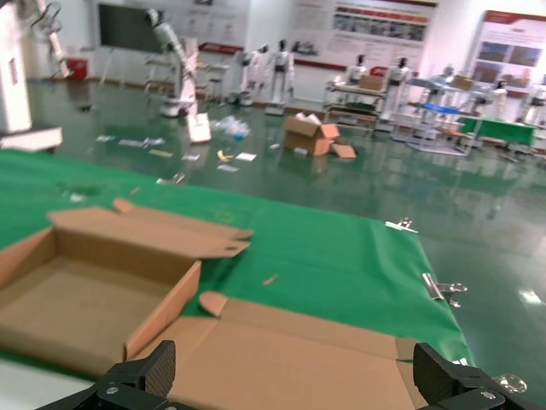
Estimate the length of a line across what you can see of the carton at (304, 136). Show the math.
Physical span ≈ 65.2 cm
Edges: (286, 133), (331, 141)
Apparent span = √((331 - 286)² + (141 - 133)²) = 46 px
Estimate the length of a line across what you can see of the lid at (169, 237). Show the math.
Physical span ≈ 32.3 cm
Edges: (51, 212), (238, 252)
Apparent span = √((238 - 51)² + (252 - 212)²) = 191 px
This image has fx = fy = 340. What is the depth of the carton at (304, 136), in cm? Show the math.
Depth = focal length × physical span / apparent span = 340 × 65.2 / 46 = 481.9 cm
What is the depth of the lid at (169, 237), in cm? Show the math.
Depth = focal length × physical span / apparent span = 340 × 32.3 / 191 = 57.5 cm
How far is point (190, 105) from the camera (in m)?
5.62
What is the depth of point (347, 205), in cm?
314.6
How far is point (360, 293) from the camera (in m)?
0.55
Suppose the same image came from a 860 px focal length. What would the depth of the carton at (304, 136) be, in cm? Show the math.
Depth = focal length × physical span / apparent span = 860 × 65.2 / 46 = 1219.0 cm
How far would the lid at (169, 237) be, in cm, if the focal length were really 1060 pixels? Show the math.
Depth = focal length × physical span / apparent span = 1060 × 32.3 / 191 = 179.3 cm
